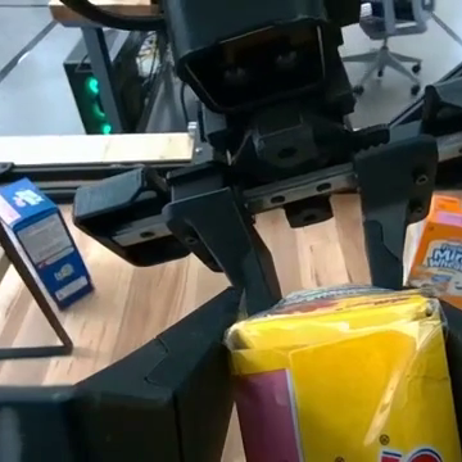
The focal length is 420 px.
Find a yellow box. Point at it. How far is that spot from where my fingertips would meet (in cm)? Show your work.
Where the fingertips would meet: pixel (328, 307), depth: about 11.0 cm
Yellow box: pixel (340, 372), depth: about 7.5 cm
Ahead = object depth - fingertip depth = 7.5 - 11.0 = -3.5 cm
Right of the fingertips: about -0.1 cm
Down from the fingertips: about 0.6 cm
Straight-line distance = sqrt(ahead^2 + right^2 + down^2) = sqrt((-3.5)^2 + (-0.1)^2 + 0.6^2) = 3.6 cm
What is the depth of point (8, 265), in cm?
31.1
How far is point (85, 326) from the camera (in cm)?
43.5
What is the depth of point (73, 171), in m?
0.611
